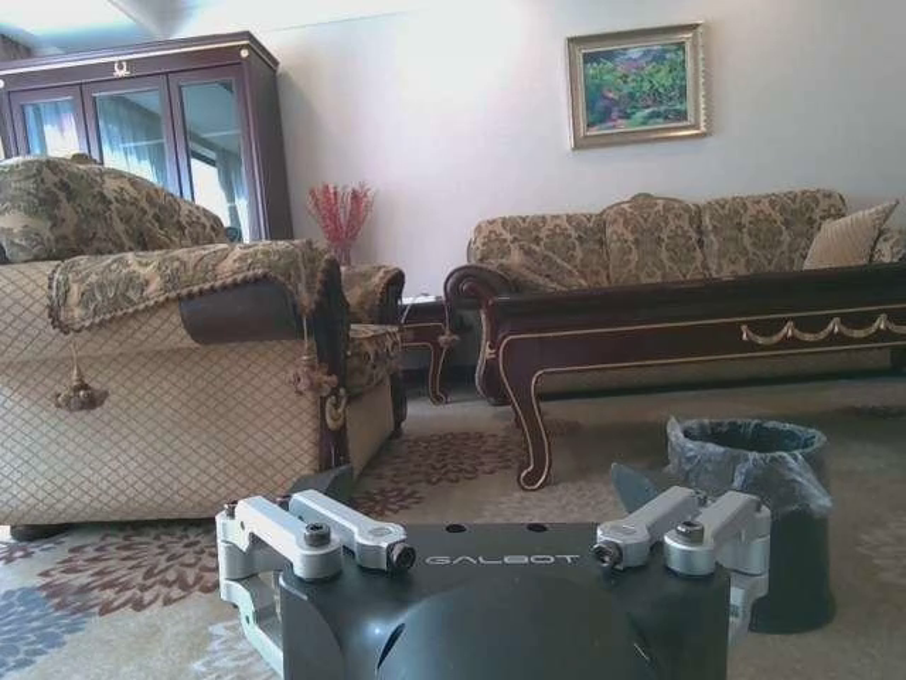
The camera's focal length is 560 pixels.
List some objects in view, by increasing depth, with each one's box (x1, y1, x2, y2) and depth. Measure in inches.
- black trash can: [667, 418, 835, 633], 29.7 in
- patterned carpet: [0, 378, 906, 680], 40.2 in
- beige patterned armchair: [0, 159, 405, 526], 49.6 in
- dark wood coffee table: [484, 262, 906, 490], 55.2 in
- beige throw pillow: [803, 201, 899, 269], 102.9 in
- small wooden side table: [401, 298, 460, 405], 104.7 in
- floral patterned sofa: [445, 190, 906, 404], 119.9 in
- dark wood glass cabinet: [0, 33, 293, 241], 122.3 in
- gold framed painting: [568, 23, 708, 149], 127.7 in
- red dried flower: [307, 183, 374, 265], 131.1 in

